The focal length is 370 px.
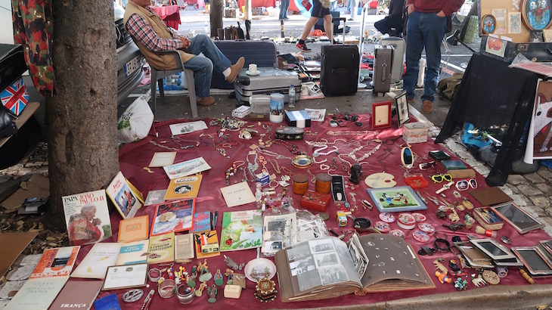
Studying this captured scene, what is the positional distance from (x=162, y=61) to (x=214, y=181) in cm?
201

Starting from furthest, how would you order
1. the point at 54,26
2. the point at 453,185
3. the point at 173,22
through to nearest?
1. the point at 173,22
2. the point at 453,185
3. the point at 54,26

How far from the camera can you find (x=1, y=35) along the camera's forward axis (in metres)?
3.20

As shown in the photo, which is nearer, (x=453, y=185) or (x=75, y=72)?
(x=75, y=72)

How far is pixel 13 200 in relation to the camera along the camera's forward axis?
324 cm

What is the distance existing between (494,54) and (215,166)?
309 centimetres

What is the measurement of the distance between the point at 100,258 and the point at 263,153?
1.94m

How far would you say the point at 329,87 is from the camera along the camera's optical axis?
5.64 meters

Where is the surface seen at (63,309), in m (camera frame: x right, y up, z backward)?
(-1.22, -0.89, -2.13)

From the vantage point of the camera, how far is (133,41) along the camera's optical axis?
474 cm

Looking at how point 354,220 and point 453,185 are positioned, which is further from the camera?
point 453,185

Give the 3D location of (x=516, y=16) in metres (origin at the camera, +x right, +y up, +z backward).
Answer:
(2.53, 1.46, -3.90)

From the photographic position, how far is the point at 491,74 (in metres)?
3.69

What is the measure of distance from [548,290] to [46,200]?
12.4 feet

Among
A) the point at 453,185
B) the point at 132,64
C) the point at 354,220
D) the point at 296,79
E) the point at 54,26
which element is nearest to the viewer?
the point at 54,26

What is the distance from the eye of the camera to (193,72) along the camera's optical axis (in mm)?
4961

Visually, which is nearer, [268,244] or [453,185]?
[268,244]

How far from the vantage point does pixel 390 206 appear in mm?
3057

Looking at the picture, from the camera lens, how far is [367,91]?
5938 mm

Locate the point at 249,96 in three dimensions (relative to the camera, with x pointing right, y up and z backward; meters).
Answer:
(-0.36, 0.82, -5.16)

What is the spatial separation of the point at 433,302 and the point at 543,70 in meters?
2.32

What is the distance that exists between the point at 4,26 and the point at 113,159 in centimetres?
161

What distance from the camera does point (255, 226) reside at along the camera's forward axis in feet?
9.31
